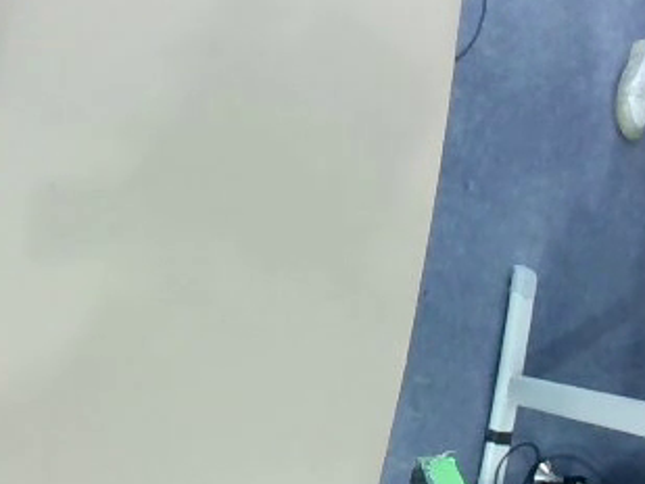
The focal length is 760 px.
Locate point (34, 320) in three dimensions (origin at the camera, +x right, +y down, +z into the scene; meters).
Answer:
(-0.118, 0.032, 0.293)

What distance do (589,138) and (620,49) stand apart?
0.854 ft

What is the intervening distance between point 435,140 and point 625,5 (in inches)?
60.17

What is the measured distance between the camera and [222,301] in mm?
333

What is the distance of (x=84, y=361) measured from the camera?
0.994ft

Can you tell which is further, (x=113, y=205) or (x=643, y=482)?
(x=643, y=482)

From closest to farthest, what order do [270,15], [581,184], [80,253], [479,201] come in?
[80,253]
[270,15]
[479,201]
[581,184]

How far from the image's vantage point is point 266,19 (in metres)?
0.345

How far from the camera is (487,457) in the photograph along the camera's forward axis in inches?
56.71

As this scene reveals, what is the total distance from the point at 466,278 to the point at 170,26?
1.161 metres

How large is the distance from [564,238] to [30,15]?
1405 millimetres

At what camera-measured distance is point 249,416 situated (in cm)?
33.9

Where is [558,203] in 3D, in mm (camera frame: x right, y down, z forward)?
(496, -82, 1532)

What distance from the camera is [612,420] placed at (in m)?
1.219

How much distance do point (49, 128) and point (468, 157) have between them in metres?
1.197

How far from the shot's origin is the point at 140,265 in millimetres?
315

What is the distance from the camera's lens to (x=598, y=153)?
1593mm

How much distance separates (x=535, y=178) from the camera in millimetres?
1503

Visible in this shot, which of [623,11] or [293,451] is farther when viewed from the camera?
[623,11]

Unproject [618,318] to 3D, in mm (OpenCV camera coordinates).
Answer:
(679, 165, 1628)

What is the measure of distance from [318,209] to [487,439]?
1.209m

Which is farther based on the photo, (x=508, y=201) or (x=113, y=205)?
(x=508, y=201)

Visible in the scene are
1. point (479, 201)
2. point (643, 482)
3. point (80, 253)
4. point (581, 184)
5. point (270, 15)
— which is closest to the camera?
point (80, 253)
